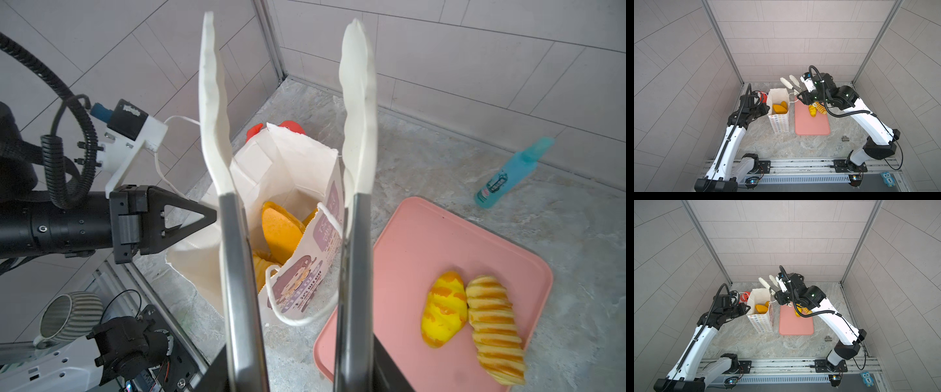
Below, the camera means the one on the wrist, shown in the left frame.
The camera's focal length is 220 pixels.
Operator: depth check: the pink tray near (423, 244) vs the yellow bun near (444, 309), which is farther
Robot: The pink tray.
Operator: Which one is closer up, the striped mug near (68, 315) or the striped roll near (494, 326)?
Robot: The striped roll.
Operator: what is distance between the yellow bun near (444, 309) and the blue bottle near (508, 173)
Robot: ~24 centimetres.
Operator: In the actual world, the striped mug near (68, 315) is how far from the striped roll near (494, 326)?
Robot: ~87 centimetres.
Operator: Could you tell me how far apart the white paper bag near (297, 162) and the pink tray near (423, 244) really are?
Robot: ~30 centimetres.
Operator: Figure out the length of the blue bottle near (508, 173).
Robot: ~16 centimetres.
